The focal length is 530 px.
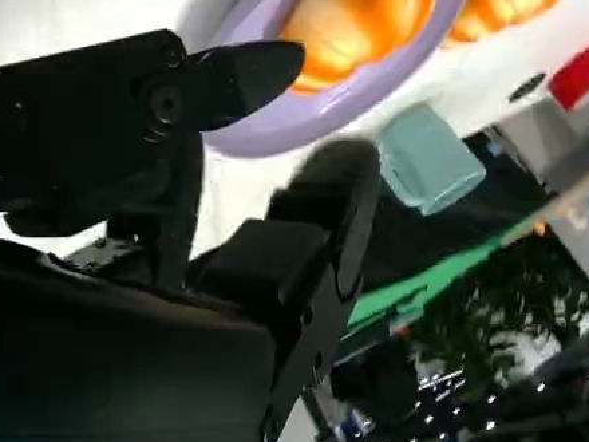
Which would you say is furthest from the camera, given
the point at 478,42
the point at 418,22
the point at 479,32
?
the point at 478,42

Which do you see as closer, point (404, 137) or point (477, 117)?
point (404, 137)

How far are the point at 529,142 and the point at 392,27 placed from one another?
2035 mm

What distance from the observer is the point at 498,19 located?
14.38 inches

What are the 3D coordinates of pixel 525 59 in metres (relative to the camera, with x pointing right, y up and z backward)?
(0.263, 0.185, -0.596)

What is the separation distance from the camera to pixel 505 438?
15.453 ft

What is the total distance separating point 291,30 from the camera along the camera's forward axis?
292 mm

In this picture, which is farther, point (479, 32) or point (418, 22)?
point (479, 32)

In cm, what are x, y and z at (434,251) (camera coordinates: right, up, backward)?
(27.7, -6.0, -105.2)

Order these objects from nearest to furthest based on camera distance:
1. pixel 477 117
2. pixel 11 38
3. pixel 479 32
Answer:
pixel 11 38 → pixel 479 32 → pixel 477 117

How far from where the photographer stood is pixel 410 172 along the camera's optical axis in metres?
0.530

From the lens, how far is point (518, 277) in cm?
392.3

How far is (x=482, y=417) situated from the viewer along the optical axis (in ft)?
15.682

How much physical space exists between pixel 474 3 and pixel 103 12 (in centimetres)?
25.2

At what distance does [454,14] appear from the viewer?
0.350 meters

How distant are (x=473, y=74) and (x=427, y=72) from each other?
9.2 centimetres

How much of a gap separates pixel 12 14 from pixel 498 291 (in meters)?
4.211

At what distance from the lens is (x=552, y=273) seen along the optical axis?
3807 mm

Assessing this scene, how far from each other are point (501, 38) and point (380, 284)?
563 mm

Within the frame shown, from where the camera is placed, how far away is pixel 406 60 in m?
0.387

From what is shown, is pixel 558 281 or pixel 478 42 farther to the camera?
pixel 558 281

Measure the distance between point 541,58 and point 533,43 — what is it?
67 mm

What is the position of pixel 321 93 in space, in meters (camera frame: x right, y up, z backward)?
(0.020, 0.096, -0.391)
